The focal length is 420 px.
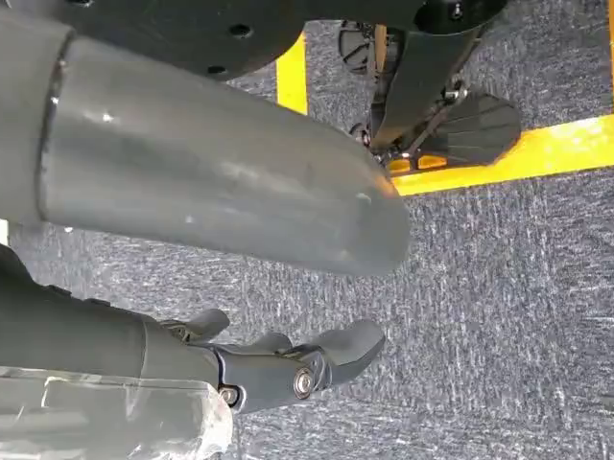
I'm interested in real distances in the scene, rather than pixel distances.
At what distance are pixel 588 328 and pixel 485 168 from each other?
0.730ft

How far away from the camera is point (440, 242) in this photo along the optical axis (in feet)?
1.919

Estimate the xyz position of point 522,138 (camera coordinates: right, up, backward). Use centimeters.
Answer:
(26.9, 11.5, -54.5)

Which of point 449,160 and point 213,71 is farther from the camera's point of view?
point 449,160

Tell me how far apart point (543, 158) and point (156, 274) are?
707 mm

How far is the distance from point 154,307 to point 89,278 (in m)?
0.242

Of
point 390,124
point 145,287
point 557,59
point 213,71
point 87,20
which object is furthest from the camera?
point 145,287

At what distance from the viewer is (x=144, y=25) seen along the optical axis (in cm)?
14.7

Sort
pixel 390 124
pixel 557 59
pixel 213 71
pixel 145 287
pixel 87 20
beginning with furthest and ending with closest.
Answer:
pixel 145 287
pixel 557 59
pixel 390 124
pixel 213 71
pixel 87 20

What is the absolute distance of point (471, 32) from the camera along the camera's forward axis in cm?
26.5

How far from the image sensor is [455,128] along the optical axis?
0.564 meters

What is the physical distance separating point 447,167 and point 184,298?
21.07 inches

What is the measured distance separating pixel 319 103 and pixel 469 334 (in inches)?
16.57

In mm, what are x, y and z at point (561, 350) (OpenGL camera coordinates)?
(298, -142, -510)

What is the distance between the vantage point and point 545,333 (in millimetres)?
519

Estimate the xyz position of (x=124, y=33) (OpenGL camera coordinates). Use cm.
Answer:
(-6.8, 7.4, -14.9)

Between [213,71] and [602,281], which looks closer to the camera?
[213,71]

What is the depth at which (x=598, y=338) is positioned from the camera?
49.5cm

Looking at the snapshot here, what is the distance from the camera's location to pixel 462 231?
57.2 centimetres

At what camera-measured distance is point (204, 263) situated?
2.585 ft

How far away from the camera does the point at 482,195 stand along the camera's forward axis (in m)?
0.564

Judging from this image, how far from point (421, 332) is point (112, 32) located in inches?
21.28

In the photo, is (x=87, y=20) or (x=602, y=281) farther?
(x=602, y=281)
